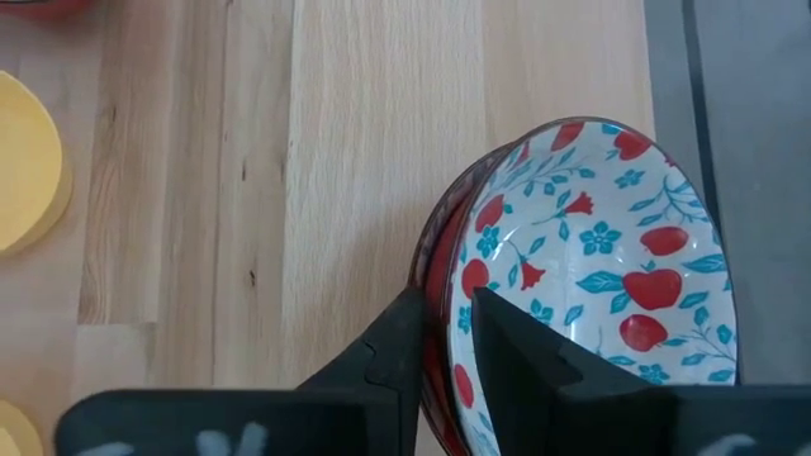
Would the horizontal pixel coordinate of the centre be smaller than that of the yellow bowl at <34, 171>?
no
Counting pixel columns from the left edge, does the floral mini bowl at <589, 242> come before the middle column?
no
